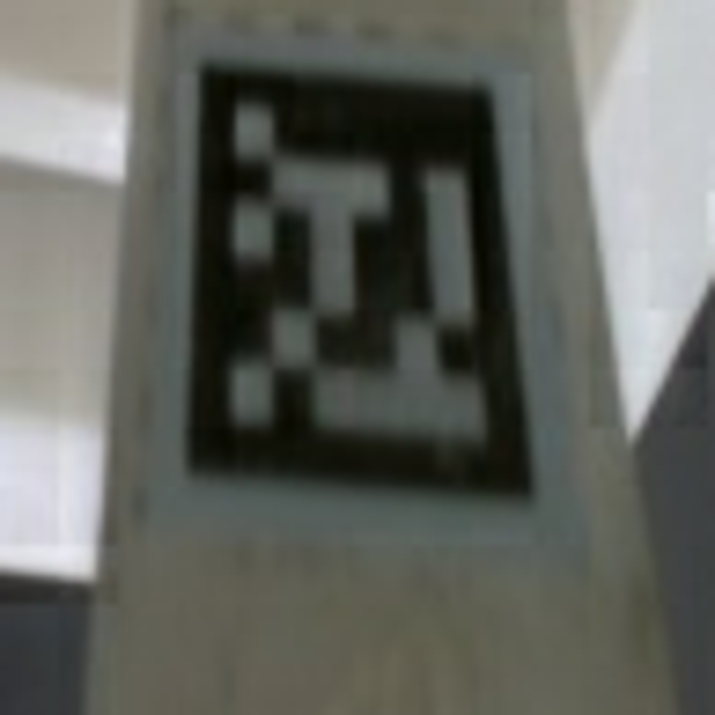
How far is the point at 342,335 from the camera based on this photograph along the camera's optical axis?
72 mm

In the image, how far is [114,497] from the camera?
6.5 centimetres

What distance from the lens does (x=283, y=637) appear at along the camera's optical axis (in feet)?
0.206

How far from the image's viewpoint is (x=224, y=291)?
0.072m

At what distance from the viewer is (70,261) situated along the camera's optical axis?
0.151m

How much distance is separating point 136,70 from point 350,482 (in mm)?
24

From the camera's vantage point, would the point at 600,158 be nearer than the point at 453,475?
No

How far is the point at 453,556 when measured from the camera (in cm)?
6.6

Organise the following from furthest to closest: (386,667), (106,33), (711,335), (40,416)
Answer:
1. (711,335)
2. (40,416)
3. (106,33)
4. (386,667)

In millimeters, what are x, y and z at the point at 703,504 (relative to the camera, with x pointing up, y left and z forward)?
(-15, -62, 216)

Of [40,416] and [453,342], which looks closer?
[453,342]

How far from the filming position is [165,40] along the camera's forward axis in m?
0.079

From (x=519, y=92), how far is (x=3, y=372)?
3.33 inches

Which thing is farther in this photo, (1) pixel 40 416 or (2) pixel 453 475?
(1) pixel 40 416

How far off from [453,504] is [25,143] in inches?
2.76

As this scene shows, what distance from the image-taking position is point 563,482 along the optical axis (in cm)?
6.9

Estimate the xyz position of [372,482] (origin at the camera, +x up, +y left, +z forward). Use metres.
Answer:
(-0.004, -0.001, 0.068)

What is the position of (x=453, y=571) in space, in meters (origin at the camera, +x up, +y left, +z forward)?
(-0.007, -0.005, 0.066)

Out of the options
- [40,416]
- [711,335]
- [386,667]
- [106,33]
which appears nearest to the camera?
[386,667]

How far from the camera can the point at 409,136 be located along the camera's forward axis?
0.079m

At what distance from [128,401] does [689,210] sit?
0.280 ft

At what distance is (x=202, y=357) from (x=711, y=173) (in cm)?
8.0
